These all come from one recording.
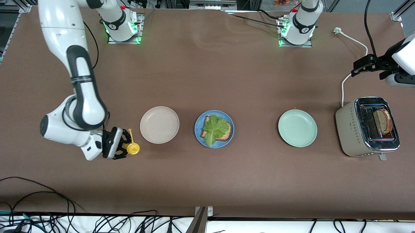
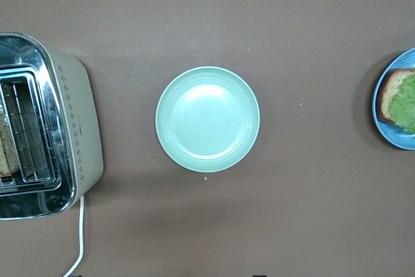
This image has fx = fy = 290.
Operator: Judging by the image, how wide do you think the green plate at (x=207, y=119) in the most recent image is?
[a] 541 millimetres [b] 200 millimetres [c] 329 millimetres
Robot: b
